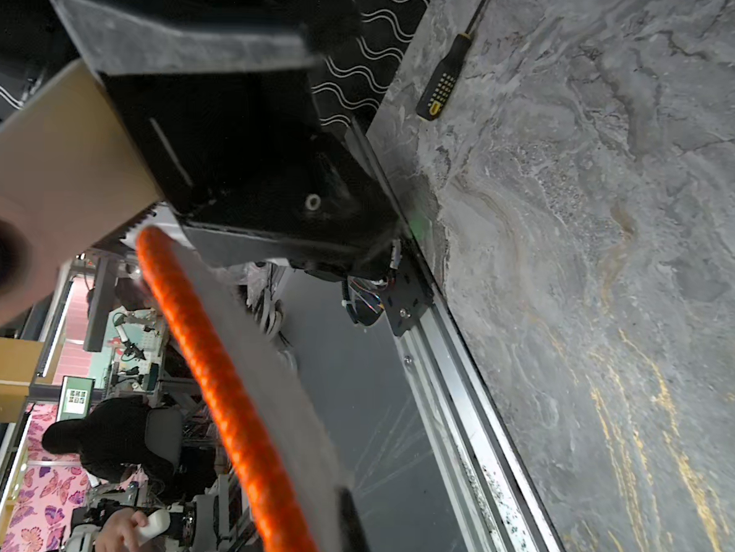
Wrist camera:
Say the depth of pixel x=399, y=351. (in cm) Answer in a sentence. Answer: The camera's distance to pixel x=399, y=351 comes out to 50.6 centimeters.
closer one? pixel x=355, y=64 / pixel x=498, y=446
Answer in a sentence. Answer: Between pixel x=355, y=64 and pixel x=498, y=446, the one closer to the camera is pixel x=498, y=446.
hey which is further back, pixel x=577, y=325 or pixel x=412, y=249
Answer in a sentence. Answer: Given pixel x=577, y=325 and pixel x=412, y=249, the farther one from the lens is pixel x=412, y=249.
Give the depth of pixel x=476, y=325 relative to the camera. (in cm) Answer in a sentence. Answer: The image puts pixel x=476, y=325 at a depth of 41.5 centimeters.
Tell me how far into the scene pixel x=443, y=364 sits, measured from the camera. (in cm) Answer in a sentence. Answer: The z-distance from the camera to pixel x=443, y=364 is 44.3 centimeters.
How distant is pixel x=399, y=351 from pixel x=498, y=446? (in cm) Answer in a sentence. Answer: Pixel x=399, y=351 lies at a distance from pixel x=498, y=446 of about 16.4 centimeters.
